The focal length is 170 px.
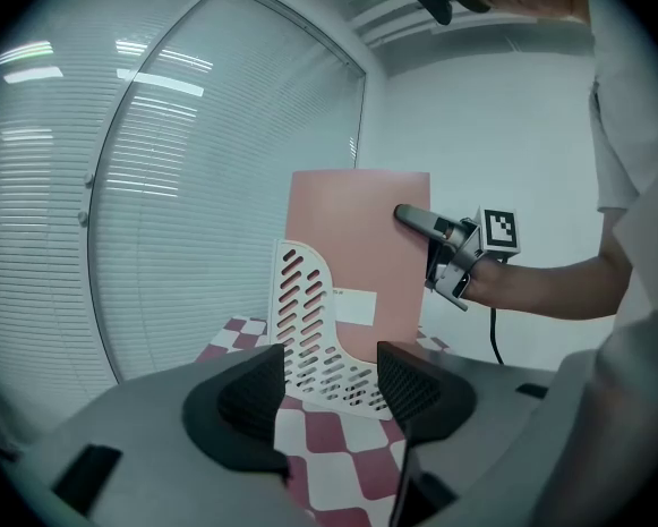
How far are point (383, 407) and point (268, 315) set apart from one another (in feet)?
0.872

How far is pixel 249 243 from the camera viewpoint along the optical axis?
598mm

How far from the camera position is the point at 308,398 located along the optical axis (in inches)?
11.10

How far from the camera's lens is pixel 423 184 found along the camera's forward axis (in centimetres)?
23.8

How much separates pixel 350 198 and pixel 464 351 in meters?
1.024

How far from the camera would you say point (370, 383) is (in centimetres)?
24.9

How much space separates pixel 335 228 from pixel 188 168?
0.528m

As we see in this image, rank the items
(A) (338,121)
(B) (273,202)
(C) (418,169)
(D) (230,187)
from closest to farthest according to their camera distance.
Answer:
(D) (230,187) < (B) (273,202) < (A) (338,121) < (C) (418,169)

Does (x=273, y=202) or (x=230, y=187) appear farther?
(x=273, y=202)

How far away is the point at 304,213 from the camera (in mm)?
275

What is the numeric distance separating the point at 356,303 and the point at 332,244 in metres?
0.099

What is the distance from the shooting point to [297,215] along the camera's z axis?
10.98 inches

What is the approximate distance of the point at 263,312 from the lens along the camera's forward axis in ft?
2.207

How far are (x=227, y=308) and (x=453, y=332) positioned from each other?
1.096 metres

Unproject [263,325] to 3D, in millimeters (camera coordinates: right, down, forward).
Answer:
(-230, 219, 561)

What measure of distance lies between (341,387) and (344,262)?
0.219m

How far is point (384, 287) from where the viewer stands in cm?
25.0

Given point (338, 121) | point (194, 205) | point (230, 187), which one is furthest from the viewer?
point (338, 121)

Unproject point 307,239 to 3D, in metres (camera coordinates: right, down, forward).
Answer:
(-0.035, -0.039, 0.275)

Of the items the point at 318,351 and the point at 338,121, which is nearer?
the point at 318,351

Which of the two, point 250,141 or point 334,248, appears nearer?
point 334,248

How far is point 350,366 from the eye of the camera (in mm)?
255

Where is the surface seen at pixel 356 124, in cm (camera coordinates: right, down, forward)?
(16.3, -85.3, 86.5)
